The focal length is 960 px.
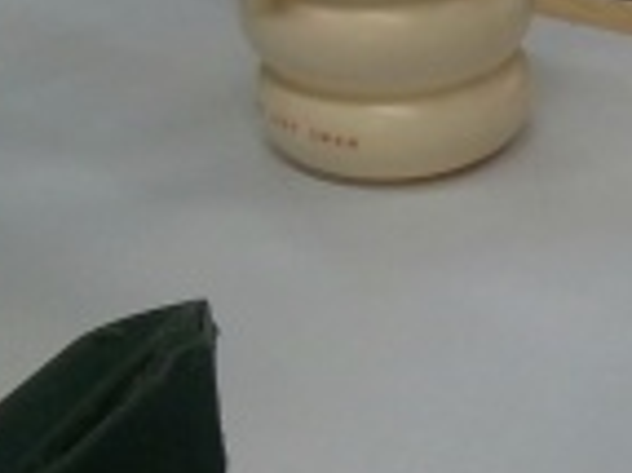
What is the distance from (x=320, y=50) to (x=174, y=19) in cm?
20.0

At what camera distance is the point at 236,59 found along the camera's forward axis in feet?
1.475

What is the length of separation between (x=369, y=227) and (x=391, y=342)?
61 millimetres

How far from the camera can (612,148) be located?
348 mm

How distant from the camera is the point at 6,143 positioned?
1.308 ft

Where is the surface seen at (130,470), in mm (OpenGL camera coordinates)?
(-14, -18, -76)

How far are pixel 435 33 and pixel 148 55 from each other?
192 mm

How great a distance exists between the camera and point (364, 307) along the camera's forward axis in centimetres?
28.3

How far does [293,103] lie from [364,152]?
1.17 inches

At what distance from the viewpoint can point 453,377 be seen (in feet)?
0.828

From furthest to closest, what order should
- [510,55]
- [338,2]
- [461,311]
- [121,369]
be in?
1. [510,55]
2. [338,2]
3. [461,311]
4. [121,369]

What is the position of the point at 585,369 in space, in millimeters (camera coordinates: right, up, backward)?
(72, -35, -248)

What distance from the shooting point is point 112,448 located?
0.074m

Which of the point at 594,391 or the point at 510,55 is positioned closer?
the point at 594,391

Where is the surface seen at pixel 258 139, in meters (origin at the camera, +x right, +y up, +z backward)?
(-0.020, 0.036, -0.381)

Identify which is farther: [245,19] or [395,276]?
[245,19]

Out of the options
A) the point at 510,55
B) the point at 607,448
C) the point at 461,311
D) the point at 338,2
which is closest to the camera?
the point at 607,448

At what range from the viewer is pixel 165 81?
1.434 feet

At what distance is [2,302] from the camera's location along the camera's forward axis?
0.308m

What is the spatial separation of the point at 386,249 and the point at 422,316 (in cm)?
3.6

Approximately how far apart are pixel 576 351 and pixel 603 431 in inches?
1.22

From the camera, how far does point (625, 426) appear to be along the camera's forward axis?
22.8 cm
